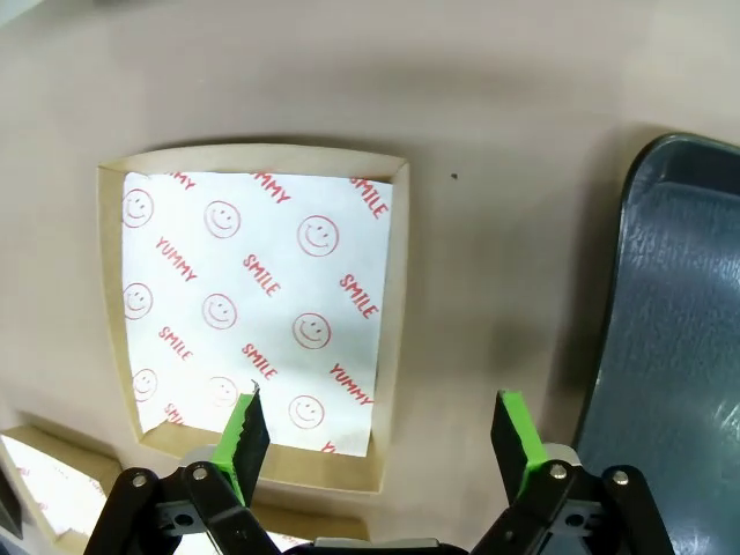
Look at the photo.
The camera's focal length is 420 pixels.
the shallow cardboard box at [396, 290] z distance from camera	17.9 centimeters
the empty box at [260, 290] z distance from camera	18.7 centimeters
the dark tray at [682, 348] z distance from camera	16.5 centimeters
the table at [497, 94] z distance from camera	15.1 centimeters
